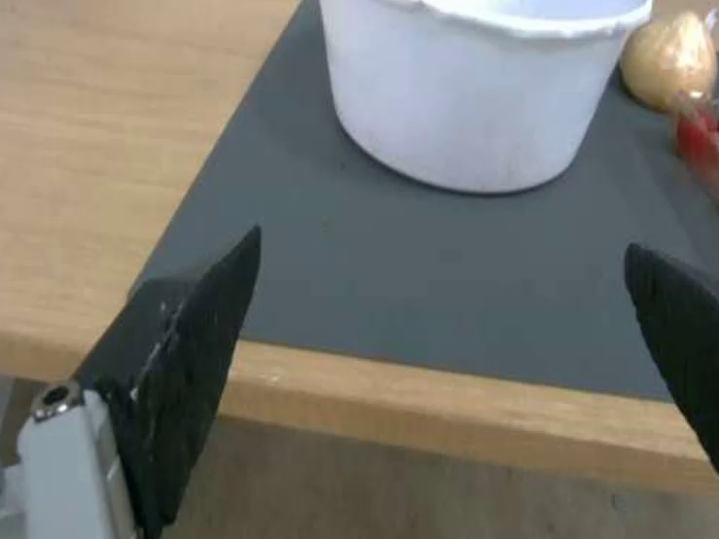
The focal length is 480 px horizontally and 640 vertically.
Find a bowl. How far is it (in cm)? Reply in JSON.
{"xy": [482, 72], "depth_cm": 25.2}
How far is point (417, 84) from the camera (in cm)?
26.4
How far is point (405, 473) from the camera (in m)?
0.993
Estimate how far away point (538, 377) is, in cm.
22.1
